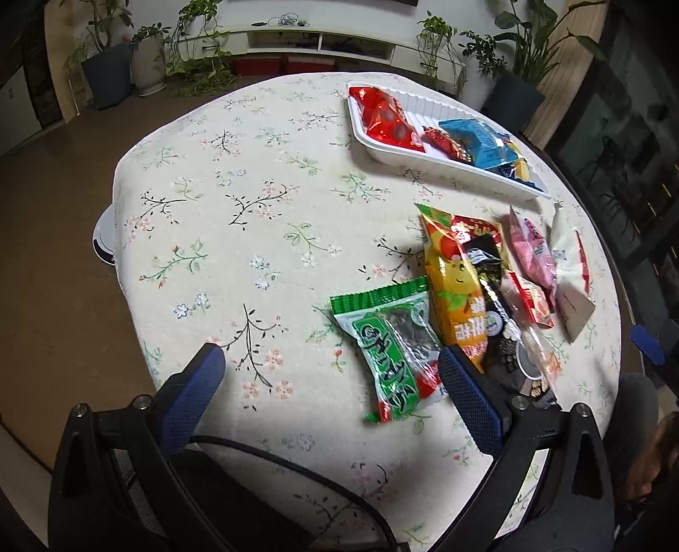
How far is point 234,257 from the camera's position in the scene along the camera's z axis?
171 mm

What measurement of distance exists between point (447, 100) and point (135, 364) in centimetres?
108.0

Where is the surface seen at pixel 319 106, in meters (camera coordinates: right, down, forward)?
(-0.017, -0.235, 0.316)

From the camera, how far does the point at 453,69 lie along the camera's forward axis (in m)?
1.33

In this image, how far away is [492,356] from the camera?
0.14 m

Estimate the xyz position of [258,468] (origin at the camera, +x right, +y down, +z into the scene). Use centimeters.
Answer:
(-3.9, 10.4, 10.7)

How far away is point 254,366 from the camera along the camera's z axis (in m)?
0.14

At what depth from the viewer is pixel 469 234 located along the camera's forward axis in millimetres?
190

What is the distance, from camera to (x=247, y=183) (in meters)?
0.21

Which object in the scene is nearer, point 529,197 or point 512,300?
point 512,300

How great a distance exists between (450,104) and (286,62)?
1672 mm

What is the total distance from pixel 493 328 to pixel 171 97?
6.900 ft

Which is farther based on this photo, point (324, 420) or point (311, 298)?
point (311, 298)

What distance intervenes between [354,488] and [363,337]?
8.9 centimetres

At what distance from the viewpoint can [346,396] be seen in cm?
13.7

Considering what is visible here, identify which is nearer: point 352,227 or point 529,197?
point 352,227

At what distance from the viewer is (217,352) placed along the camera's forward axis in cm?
10.7

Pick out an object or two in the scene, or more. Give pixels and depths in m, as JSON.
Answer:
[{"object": "white tray", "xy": [384, 151], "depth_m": 0.221}, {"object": "desk", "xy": [238, 221], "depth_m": 0.188}]
